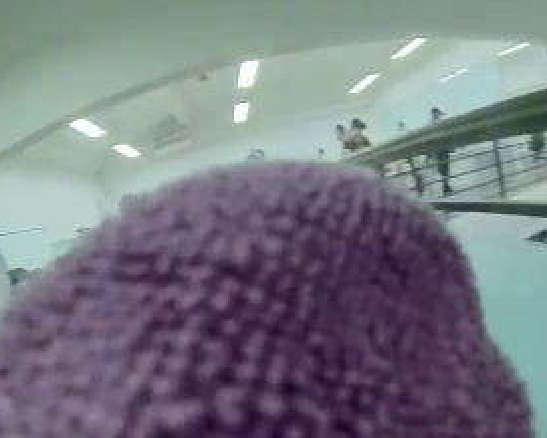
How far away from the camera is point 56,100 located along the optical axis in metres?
2.350

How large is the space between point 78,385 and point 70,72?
3.186 meters

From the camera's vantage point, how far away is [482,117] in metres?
0.587

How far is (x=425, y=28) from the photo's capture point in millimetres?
2876

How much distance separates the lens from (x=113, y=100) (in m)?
2.533

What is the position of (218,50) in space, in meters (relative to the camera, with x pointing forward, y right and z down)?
(2.588, -0.488, -1.510)

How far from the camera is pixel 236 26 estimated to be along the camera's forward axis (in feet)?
8.429

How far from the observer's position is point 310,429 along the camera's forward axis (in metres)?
0.046

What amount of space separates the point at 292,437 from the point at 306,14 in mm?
3286

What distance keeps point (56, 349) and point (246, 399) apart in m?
0.042

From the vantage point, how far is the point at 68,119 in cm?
244.8

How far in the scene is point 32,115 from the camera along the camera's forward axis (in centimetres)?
231.7

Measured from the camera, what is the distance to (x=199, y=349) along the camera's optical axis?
5.1 centimetres

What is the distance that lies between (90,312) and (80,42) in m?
3.243

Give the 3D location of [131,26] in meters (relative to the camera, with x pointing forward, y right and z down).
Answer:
(2.393, -1.234, -1.720)

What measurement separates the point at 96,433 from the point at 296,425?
1.48 inches

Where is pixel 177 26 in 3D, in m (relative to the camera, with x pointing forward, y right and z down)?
(2.471, -0.844, -1.711)
